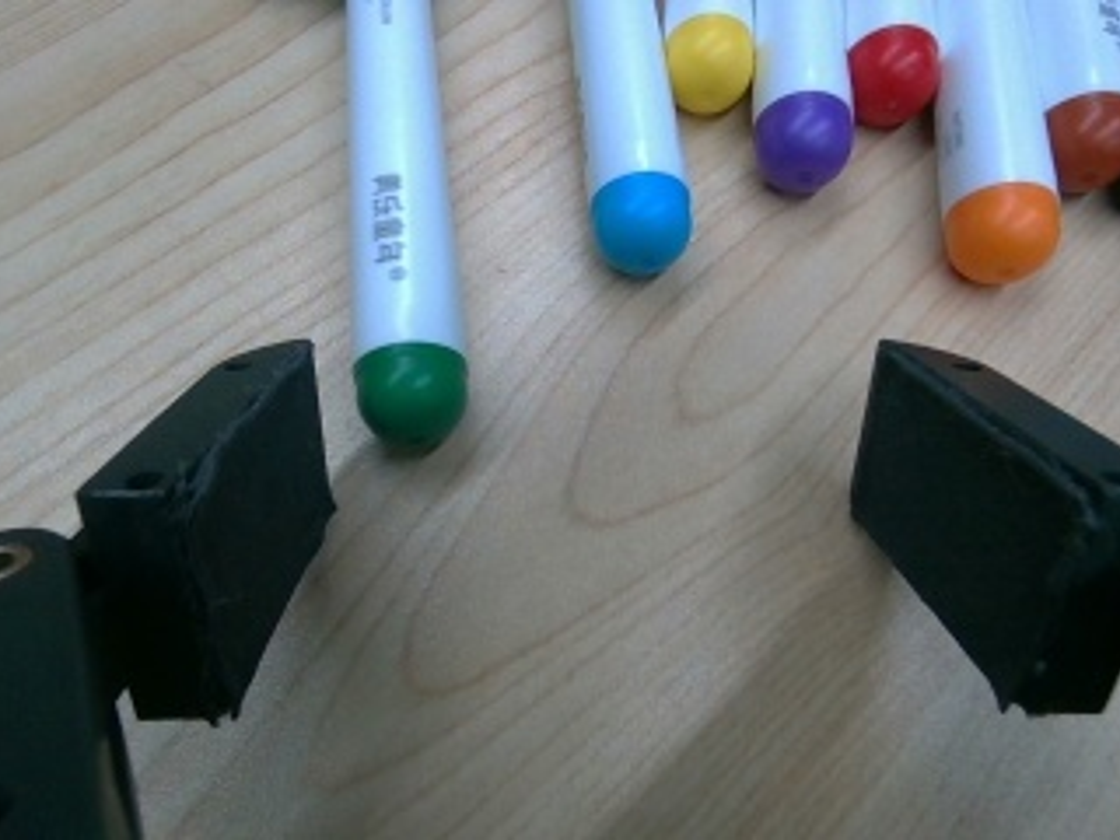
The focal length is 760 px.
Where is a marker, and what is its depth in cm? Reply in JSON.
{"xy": [404, 271], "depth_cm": 10.4}
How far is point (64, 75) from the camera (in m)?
0.135
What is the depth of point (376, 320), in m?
0.101
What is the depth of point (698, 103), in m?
0.125
